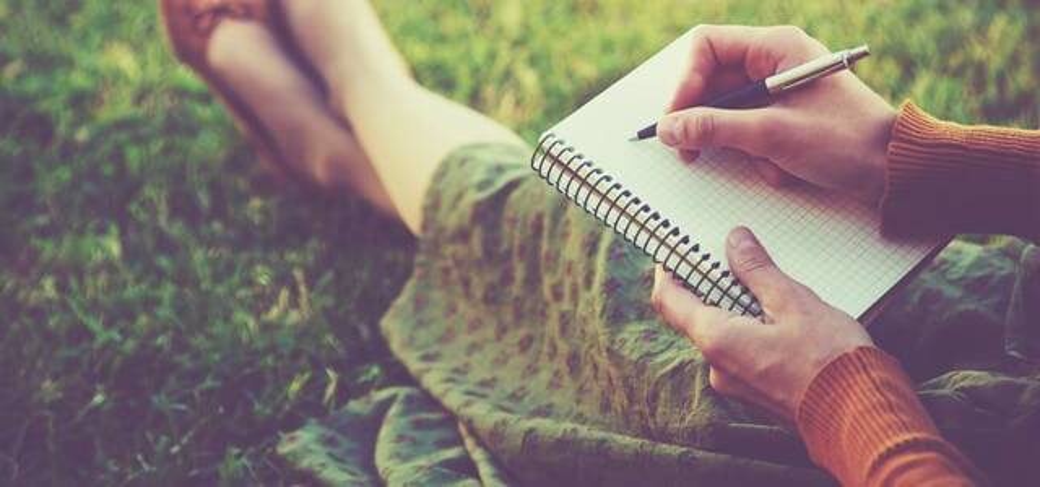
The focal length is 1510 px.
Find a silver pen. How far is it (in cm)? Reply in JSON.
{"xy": [779, 83], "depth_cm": 77.3}
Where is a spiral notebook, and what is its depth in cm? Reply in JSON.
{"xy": [714, 203], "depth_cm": 78.3}
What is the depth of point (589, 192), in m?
0.79
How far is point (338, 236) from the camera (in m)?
1.15
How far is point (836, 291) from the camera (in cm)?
75.3
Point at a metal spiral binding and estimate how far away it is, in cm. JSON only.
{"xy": [639, 224], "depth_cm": 77.1}
